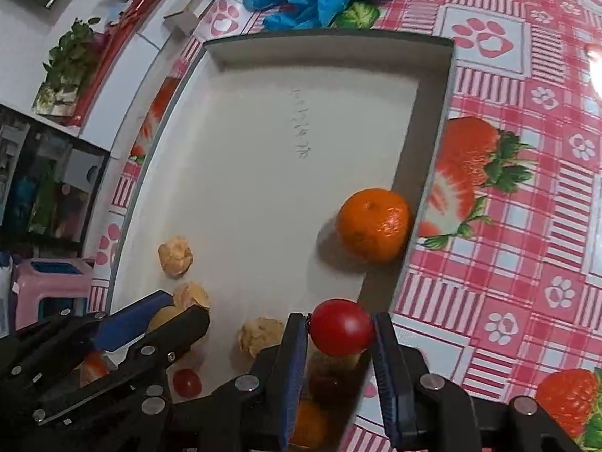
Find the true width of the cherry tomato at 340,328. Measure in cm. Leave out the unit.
2.3
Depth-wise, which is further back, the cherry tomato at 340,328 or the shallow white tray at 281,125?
shallow white tray
